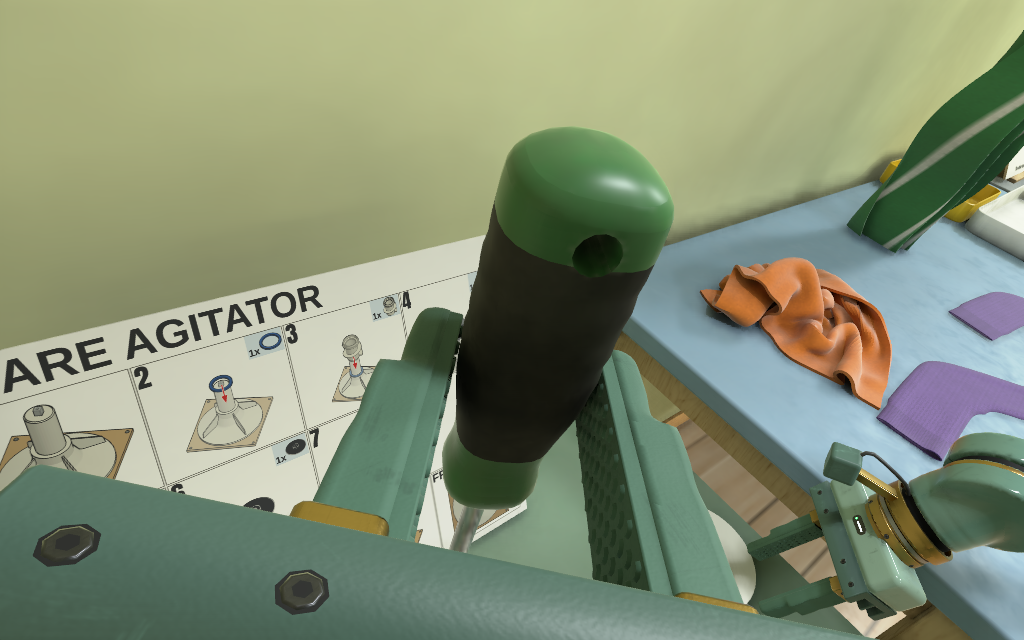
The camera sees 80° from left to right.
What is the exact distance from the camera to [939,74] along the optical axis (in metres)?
1.353

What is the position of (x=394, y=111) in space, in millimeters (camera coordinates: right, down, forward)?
(-102, -181, 526)

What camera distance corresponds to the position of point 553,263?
0.346 feet

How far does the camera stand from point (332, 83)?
47.5 centimetres

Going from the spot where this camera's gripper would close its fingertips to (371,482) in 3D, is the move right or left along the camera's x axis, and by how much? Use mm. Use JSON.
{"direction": "left", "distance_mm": 22}

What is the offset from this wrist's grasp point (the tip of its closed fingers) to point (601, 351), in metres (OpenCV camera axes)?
(0.016, -0.005, -0.029)

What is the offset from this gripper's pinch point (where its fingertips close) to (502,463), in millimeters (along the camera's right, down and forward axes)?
(-5, 24, -5)

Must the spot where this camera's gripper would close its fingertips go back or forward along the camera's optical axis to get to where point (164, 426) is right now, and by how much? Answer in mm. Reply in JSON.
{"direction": "forward", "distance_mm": 257}

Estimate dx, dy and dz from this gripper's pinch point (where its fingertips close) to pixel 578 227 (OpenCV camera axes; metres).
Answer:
(0.009, -0.026, -0.051)

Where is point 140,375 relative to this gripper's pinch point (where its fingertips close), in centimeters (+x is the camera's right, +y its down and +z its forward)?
(-24.5, 2.5, 24.3)

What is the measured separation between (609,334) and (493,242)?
29 mm

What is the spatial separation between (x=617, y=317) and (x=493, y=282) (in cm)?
2.5

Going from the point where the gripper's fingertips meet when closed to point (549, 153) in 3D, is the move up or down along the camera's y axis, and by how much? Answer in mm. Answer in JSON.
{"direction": "up", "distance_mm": 40}

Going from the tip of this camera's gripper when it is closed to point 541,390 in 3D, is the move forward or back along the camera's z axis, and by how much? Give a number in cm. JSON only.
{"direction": "back", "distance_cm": 2.6}

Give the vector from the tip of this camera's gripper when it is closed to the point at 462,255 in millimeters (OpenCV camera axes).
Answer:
(-47, -69, 397)

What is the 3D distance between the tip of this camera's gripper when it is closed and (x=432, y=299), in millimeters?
391

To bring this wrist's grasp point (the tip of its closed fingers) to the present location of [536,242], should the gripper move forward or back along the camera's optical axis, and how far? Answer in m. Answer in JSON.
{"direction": "back", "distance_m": 0.048}

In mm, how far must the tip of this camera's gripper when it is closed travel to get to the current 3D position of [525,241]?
53

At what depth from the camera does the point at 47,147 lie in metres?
0.383

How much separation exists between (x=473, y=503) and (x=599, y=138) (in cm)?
9.7
